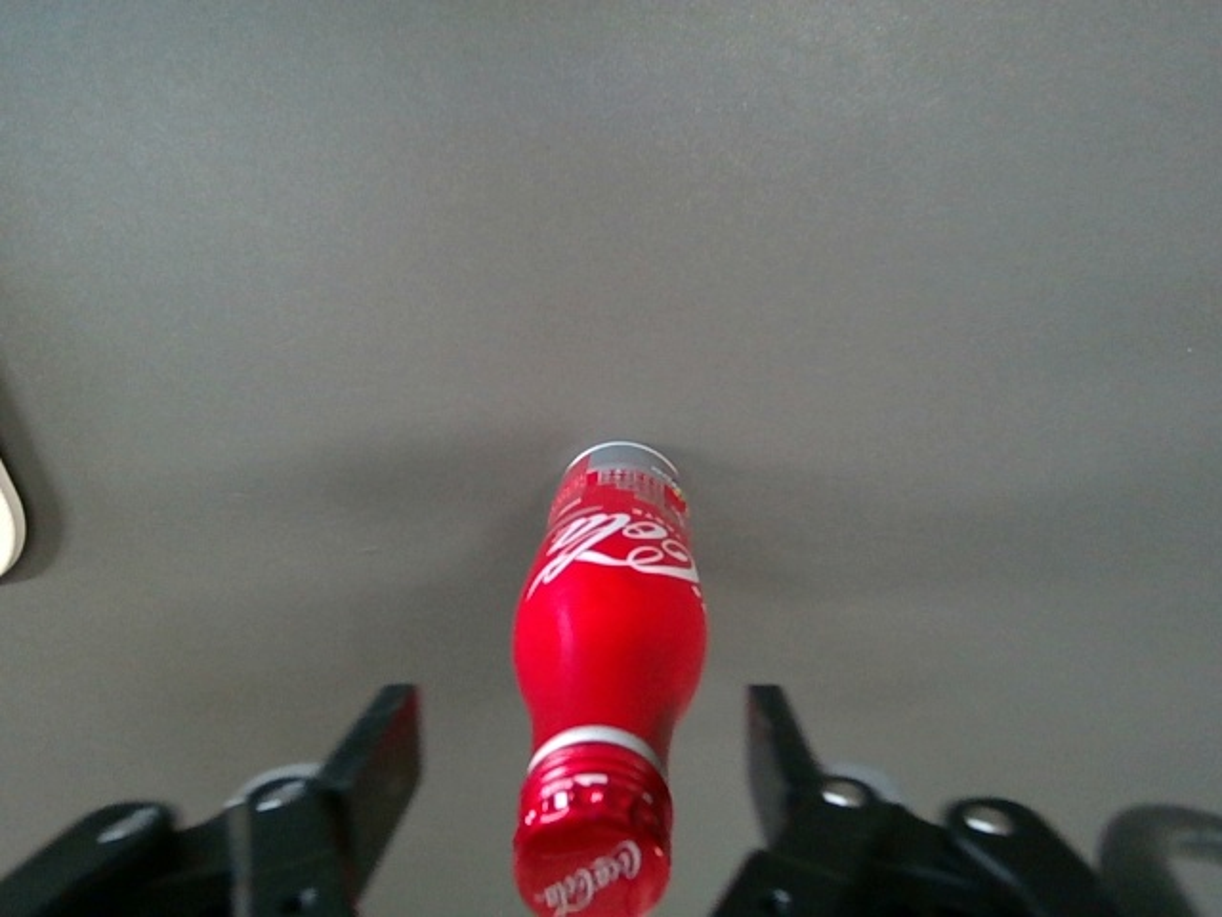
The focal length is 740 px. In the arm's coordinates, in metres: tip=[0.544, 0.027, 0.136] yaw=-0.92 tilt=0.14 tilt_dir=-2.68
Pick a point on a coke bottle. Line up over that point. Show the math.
Coke bottle: pixel (606, 631)
Spot straight below the gripper: (573, 712)
Gap right in the image ≈ 0.008 m
Gap up in the image ≈ 0.017 m
Image right, in the arm's axes = (cos(yaw), sin(yaw)) = (cos(-0.92), sin(-0.92)) = (0.606, -0.796)
Image up, in the arm's axes = (-sin(yaw), cos(yaw)) = (0.796, 0.606)
Move = gap right × image right + gap up × image up = 0.008 × (0.606, -0.796) + 0.017 × (0.796, 0.606) = (0.018, 0.004) m
Goal = tip + move = (0.544, 0.027) + (0.018, 0.004) = (0.562, 0.031) m
Length of the move = √(0.018² + 0.004²) = 0.018 m
Lined up before the move (within 0.02 m)? 0.018 < 0.02, so yes
